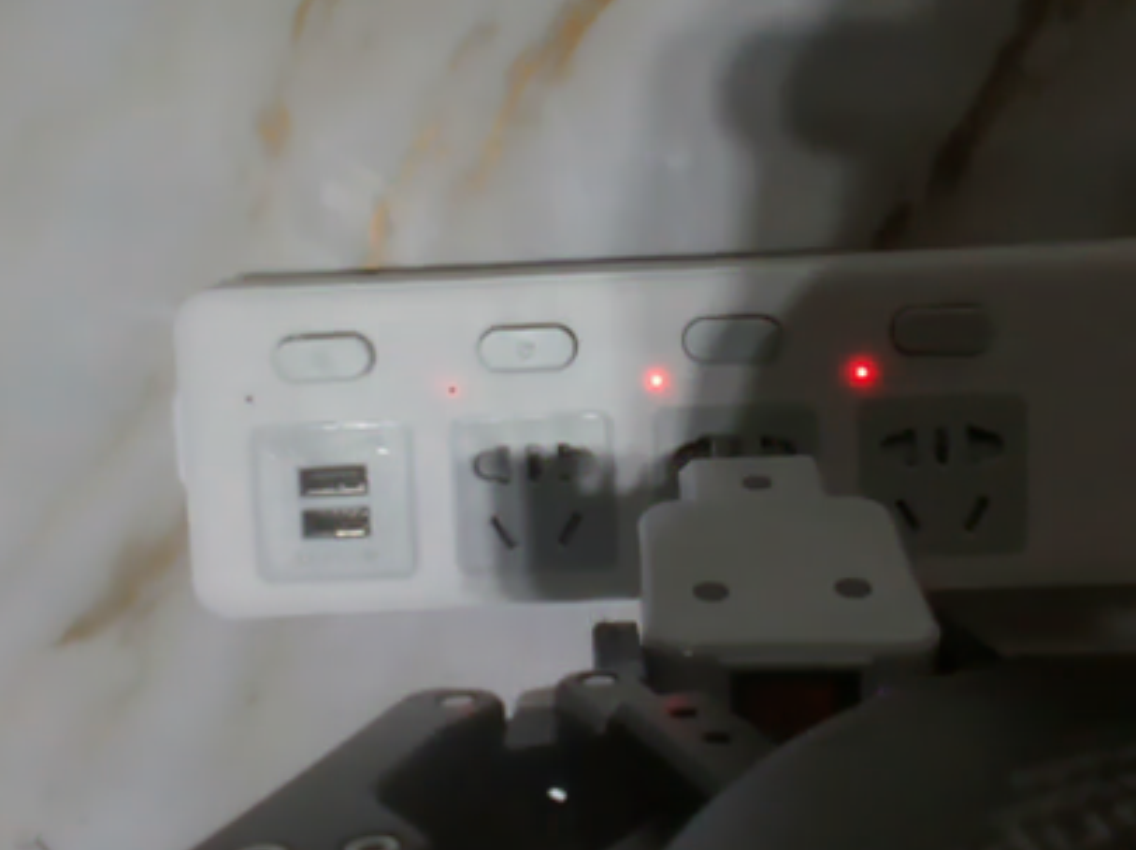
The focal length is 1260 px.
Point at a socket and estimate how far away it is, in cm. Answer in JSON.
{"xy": [943, 441], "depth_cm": 26.0}
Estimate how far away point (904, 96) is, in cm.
28.3
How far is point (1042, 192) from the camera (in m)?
0.285
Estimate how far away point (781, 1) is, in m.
0.282
